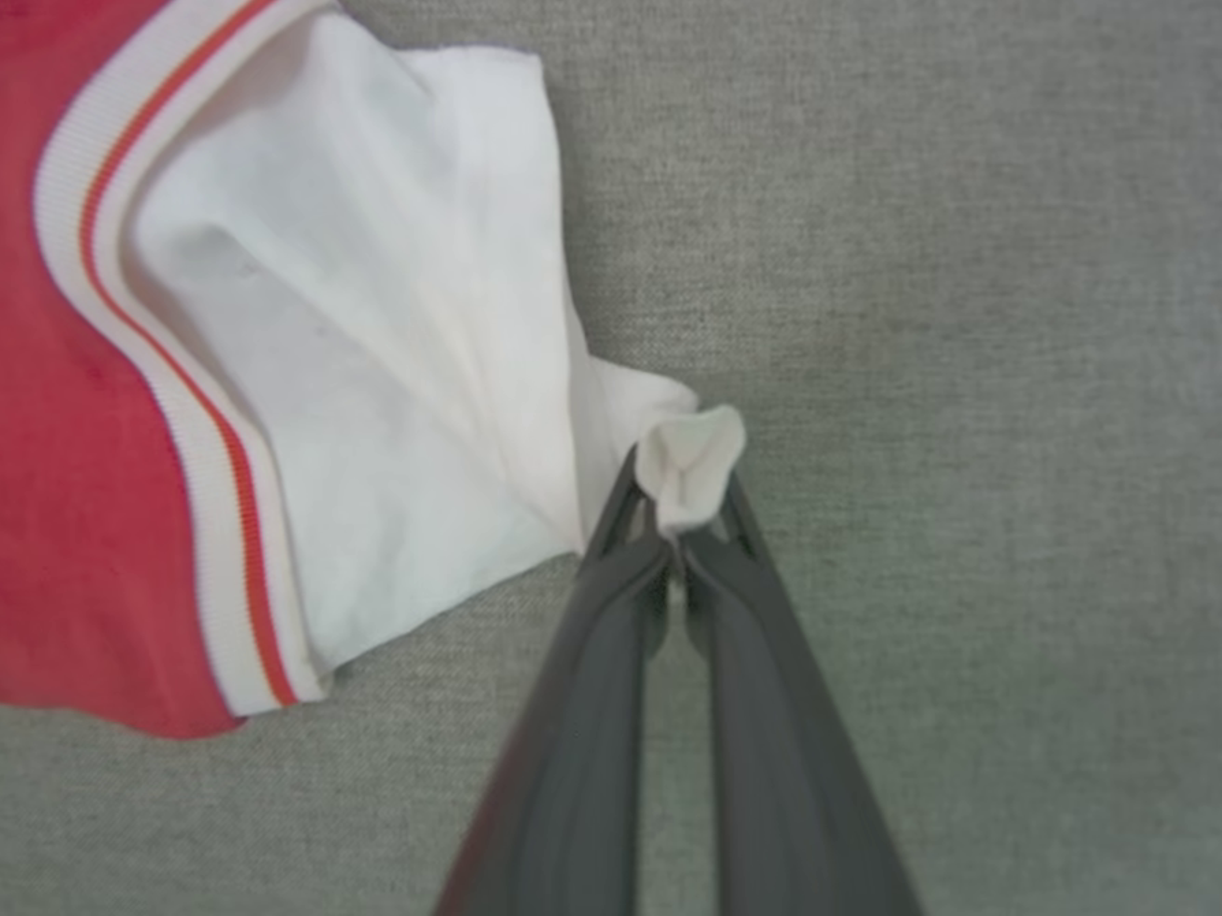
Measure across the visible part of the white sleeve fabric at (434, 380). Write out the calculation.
True span ~ 10.4 cm
Edge pixels: (272, 42), (525, 568)
Span in the image = sqrt((525 - 272)**2 + (568 - 42)**2) = 584 px
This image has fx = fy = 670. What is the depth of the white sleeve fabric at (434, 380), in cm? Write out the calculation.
Distance = focal length * true span / span in the image = 670 * 10.4 / 584 = 11.9 cm
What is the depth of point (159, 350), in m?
0.12
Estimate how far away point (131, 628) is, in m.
0.12
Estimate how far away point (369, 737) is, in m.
0.13
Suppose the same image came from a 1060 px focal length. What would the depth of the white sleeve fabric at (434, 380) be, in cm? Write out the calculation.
Distance = focal length * true span / span in the image = 1060 * 10.4 / 584 = 18.9 cm
